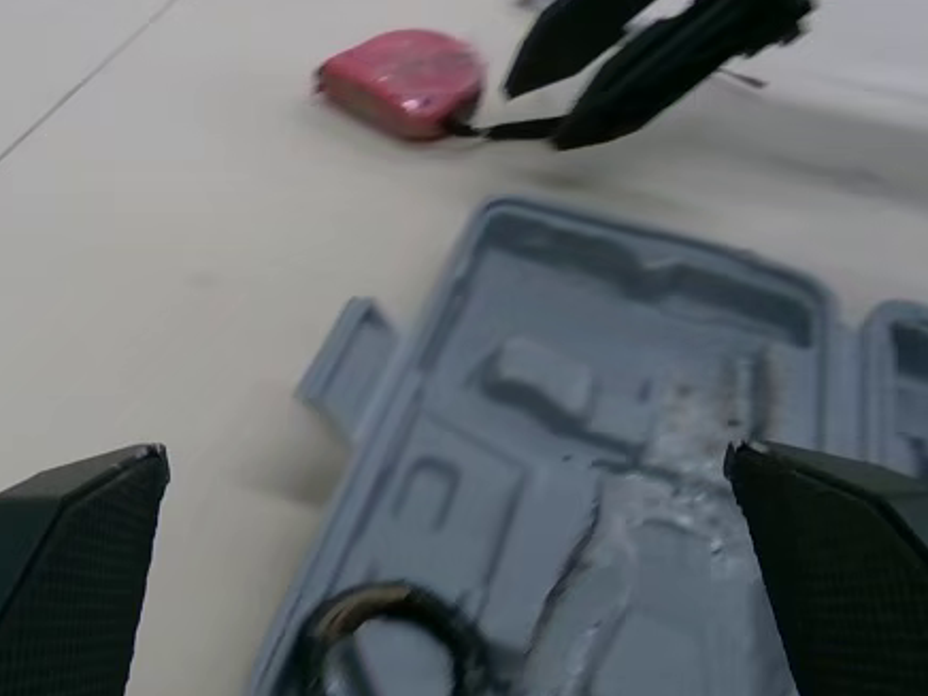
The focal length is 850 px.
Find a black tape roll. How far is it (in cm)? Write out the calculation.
Pixel: (403, 601)
Opposite edges: (299, 676), (488, 676)
Size in pixels = 488 - 299 = 189 px
Real size: about 4.3 cm
Depth = focal length * real size / size in pixels = 850 * 4.3 / 189 = 19.3 cm
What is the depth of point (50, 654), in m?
0.070
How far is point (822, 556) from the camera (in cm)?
8.2
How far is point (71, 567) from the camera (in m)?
0.074
